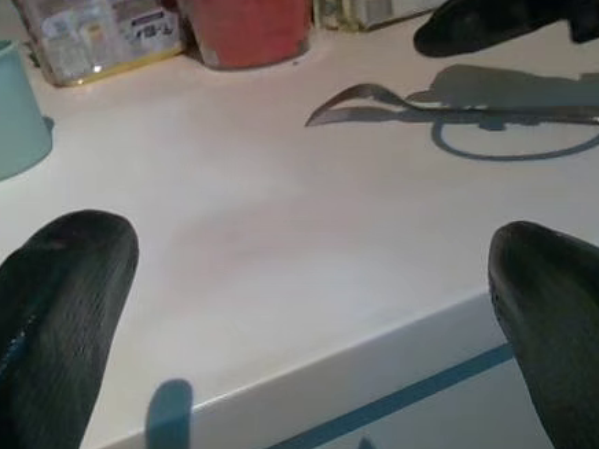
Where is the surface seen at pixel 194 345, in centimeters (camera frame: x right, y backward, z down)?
(-4.0, -21.2, 4.5)

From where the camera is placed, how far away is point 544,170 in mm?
275

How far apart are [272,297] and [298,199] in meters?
0.07

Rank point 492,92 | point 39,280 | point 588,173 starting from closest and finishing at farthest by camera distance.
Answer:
point 39,280
point 588,173
point 492,92

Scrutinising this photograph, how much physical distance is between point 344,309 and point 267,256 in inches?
1.97

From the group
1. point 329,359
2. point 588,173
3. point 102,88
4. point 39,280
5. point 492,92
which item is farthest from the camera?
point 102,88

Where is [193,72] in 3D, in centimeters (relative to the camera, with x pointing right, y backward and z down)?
(-9.7, -49.6, -13.9)

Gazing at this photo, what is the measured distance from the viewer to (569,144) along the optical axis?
29.3cm

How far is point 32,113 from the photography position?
36.9cm

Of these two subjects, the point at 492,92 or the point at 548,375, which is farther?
the point at 492,92

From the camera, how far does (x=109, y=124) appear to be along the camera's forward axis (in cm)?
41.9

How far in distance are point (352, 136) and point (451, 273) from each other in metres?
0.14

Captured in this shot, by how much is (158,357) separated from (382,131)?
0.19 m

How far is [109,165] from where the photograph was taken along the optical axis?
0.36m

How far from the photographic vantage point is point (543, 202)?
25.5 centimetres

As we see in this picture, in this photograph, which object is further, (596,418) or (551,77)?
(551,77)

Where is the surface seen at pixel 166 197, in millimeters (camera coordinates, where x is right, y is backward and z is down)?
(-75, -310, -16)

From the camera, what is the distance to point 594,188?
258 millimetres

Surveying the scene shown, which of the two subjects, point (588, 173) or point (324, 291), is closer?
point (324, 291)

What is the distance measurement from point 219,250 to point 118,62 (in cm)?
33.8

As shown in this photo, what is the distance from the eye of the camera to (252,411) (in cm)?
20.0

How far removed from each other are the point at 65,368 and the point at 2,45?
1.226 ft

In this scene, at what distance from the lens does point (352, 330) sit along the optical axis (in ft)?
0.68
